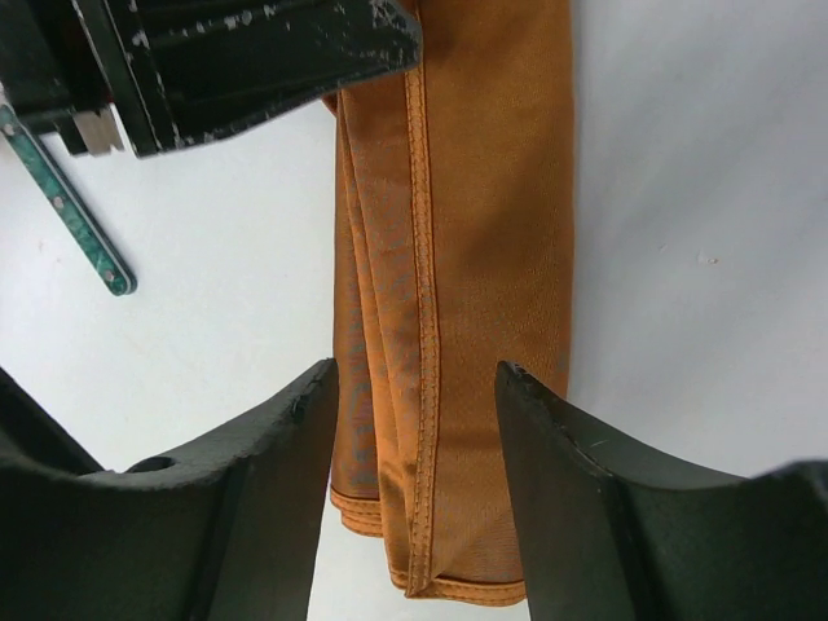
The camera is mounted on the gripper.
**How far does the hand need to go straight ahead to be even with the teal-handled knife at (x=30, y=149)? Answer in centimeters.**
14.6cm

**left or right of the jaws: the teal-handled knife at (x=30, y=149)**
left

